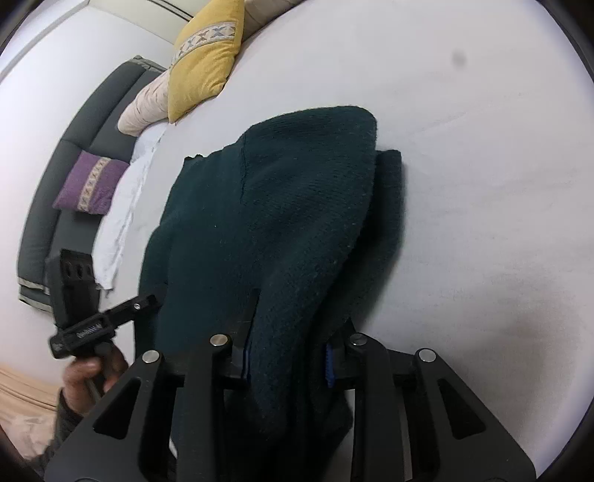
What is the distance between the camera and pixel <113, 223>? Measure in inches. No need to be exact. 31
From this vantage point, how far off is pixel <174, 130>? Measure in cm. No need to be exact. 66
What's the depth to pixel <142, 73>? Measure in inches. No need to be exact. 47
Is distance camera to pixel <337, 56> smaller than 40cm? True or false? true
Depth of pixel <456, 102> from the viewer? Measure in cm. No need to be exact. 8
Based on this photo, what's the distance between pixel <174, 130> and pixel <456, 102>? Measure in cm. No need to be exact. 82
